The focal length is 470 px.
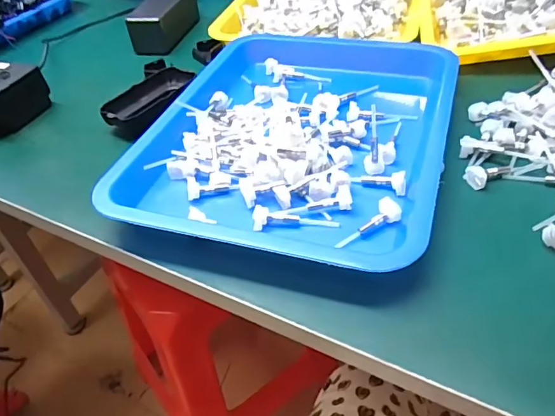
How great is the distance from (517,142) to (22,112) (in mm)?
513

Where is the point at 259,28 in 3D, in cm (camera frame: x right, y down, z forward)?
(-2.3, -23.9, 62.8)

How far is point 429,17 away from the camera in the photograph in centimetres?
55.4

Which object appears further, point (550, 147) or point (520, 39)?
point (520, 39)

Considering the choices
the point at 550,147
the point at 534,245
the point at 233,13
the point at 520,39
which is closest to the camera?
the point at 534,245

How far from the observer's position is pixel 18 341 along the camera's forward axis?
129.5 centimetres

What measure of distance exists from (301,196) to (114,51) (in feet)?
1.453

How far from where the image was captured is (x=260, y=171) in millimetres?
394

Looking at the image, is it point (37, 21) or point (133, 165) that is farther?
point (37, 21)

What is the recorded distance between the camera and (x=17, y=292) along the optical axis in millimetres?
1406

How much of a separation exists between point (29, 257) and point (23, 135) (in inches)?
26.58

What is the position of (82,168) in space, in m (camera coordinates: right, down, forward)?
(-0.201, -0.040, 0.483)

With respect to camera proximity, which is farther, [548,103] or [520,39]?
[520,39]

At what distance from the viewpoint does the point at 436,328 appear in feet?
1.060

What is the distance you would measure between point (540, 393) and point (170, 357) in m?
0.509

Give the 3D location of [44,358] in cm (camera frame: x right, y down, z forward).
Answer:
(-60.7, 39.3, 122.7)

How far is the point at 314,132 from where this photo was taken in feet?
1.396

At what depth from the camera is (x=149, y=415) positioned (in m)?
1.041

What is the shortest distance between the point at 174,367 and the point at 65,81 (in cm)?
42.5

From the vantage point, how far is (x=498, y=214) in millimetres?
361

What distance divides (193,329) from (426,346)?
1.415 ft

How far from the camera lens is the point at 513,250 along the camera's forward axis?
0.335m

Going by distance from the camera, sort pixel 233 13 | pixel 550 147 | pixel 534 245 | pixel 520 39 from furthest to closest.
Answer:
pixel 233 13 > pixel 520 39 > pixel 550 147 > pixel 534 245
